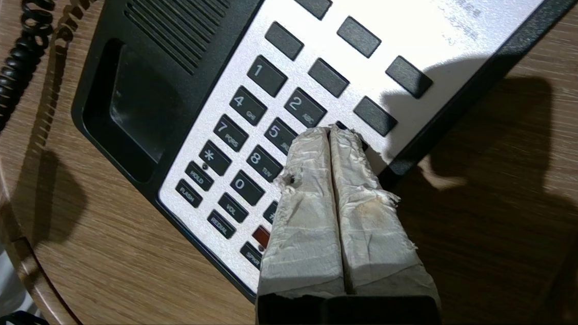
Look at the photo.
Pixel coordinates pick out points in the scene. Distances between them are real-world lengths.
Operator: what is distance between pixel (x=249, y=64) and pixel (x=496, y=309)
Tell me briefly.
Robot: Just about 154 mm.
Operator: what is distance between pixel (x=187, y=298) and pixel (x=230, y=148)
Tell me briefly.
Robot: Just about 120 mm.
Operator: what is distance between pixel (x=53, y=4) and pixel (x=355, y=29)
Tell me briefly.
Robot: Just about 194 mm.
Operator: Is pixel (x=53, y=4) out past 140 mm from the camera? (Y/N)
Robot: Y
Operator: Guess how far pixel (x=355, y=29) is from the lens. Tell me briefly.
Robot: Close to 108 mm.
Operator: Estimate depth: pixel (x=496, y=309). Tell me briefly.
Robot: 147 mm, roughly.
Operator: I'd like the distance from the camera to pixel (x=249, y=64). Tell me briefly.
Robot: Around 128 mm.
